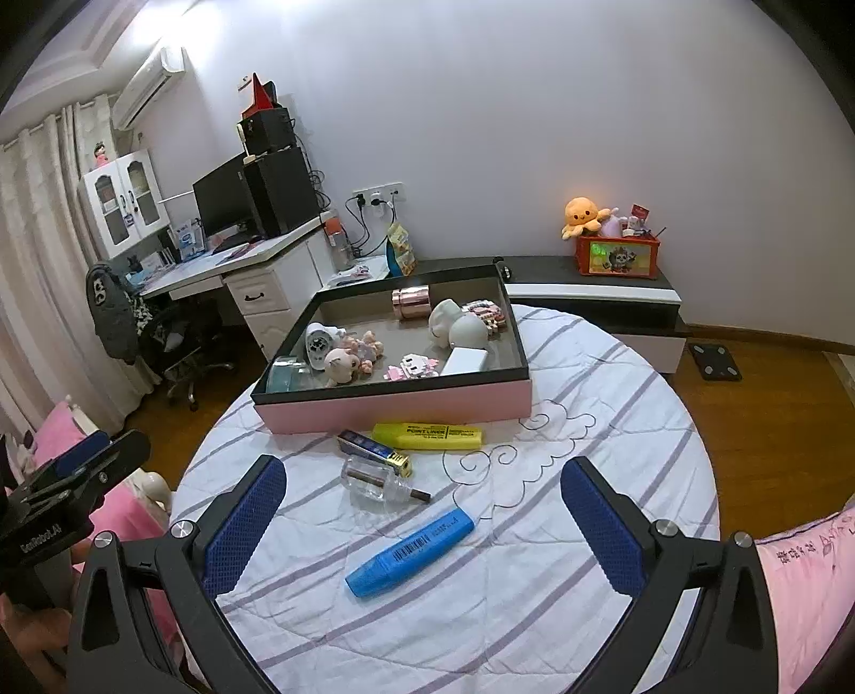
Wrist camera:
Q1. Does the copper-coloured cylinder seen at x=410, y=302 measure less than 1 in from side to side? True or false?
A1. false

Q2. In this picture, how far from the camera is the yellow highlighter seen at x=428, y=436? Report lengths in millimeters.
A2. 287 mm

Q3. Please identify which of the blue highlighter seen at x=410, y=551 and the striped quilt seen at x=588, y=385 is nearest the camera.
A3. the blue highlighter

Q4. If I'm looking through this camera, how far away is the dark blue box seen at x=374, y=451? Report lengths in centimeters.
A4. 28.0 cm

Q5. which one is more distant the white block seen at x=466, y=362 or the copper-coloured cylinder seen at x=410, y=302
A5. the copper-coloured cylinder

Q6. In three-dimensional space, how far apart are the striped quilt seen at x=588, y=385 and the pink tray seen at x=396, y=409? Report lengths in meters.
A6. 0.193 m

